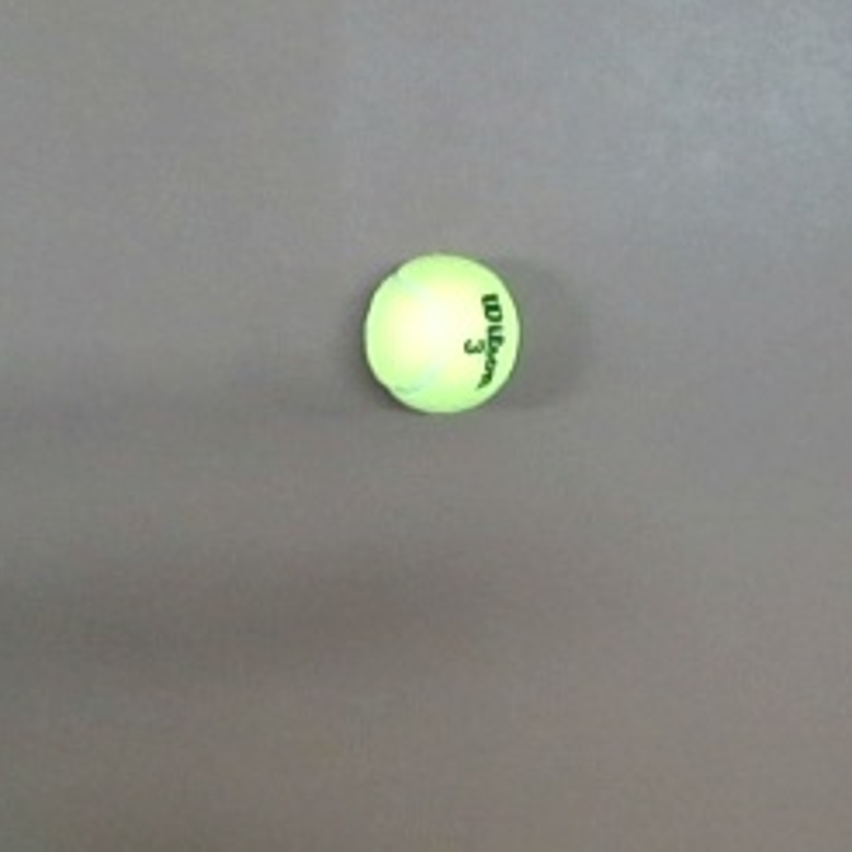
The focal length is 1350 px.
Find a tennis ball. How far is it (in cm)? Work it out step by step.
Pixel: (441, 316)
Edge pixels: (441, 254), (441, 410)
Apparent span = 410 − 254 = 156 px
True span ≈ 6.6 cm
Distance from the camera = focal length × true span ÷ apparent span = 1350 × 6.6 ÷ 156 = 57.1 cm
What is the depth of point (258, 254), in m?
0.614
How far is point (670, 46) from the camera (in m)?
0.603
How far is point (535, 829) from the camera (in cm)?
65.8
